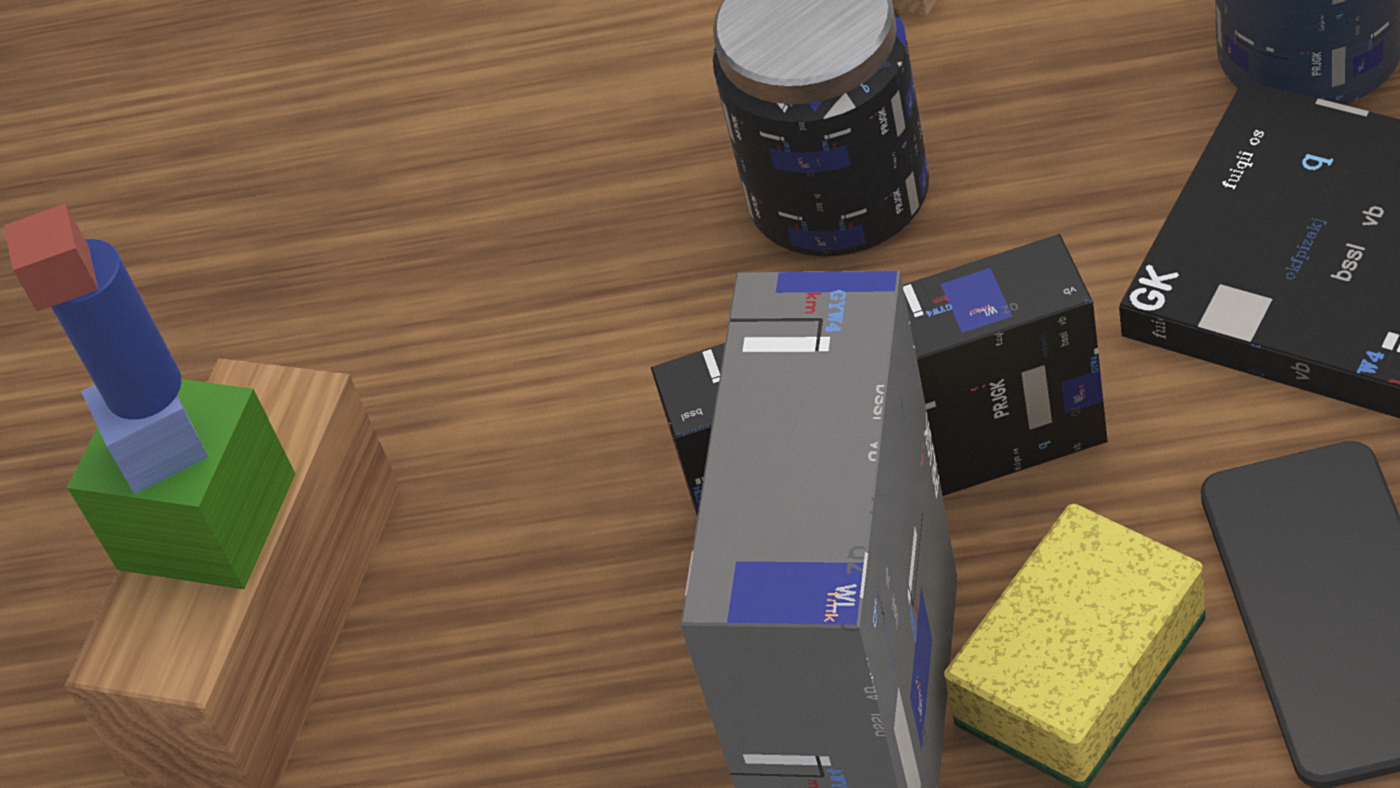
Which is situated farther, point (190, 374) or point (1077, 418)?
point (190, 374)

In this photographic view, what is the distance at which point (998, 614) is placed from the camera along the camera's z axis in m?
1.044

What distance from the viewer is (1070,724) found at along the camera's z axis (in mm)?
1010

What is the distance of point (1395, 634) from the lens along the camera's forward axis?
104.3 cm

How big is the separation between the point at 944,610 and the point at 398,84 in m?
0.430

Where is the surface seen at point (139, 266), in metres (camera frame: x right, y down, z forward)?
(-0.262, -0.060, 1.290)

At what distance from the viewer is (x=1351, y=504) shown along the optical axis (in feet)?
3.548

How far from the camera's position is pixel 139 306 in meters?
0.977

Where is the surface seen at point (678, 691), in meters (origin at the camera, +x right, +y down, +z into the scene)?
(-0.009, 0.118, 1.094)

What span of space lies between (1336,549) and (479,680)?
0.343 metres

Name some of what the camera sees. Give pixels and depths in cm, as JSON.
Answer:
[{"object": "block", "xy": [196, 502], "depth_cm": 101.8}, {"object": "jar", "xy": [821, 120], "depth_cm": 114.2}]

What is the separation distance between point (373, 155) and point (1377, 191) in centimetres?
46.4

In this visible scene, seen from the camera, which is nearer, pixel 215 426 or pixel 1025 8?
pixel 215 426

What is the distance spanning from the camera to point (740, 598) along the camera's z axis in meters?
0.881

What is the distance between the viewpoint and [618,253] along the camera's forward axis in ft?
4.073

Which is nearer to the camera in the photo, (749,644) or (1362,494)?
(749,644)

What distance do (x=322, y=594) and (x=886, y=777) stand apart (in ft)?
0.932

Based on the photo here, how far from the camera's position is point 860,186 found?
1.178 meters
